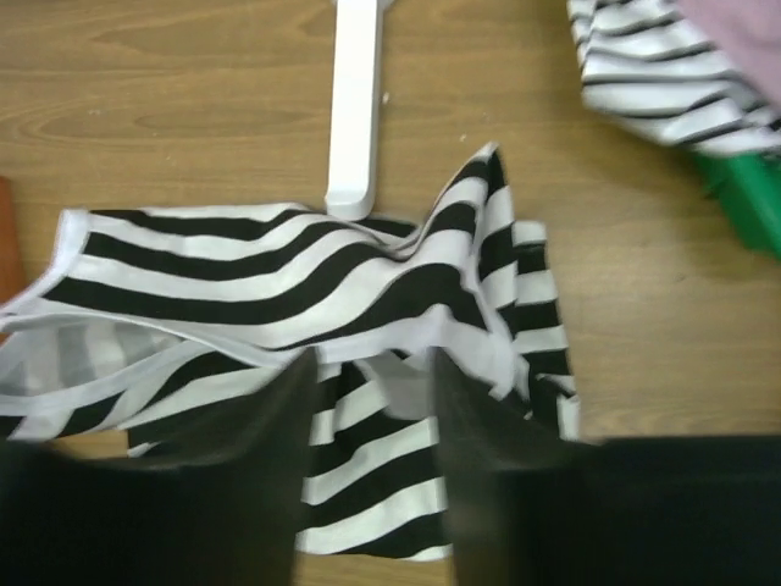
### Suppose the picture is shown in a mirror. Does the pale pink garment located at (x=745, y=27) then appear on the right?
No.

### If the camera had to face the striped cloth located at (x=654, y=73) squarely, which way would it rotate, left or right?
Right.

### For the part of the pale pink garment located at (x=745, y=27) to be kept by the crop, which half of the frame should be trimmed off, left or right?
Left.

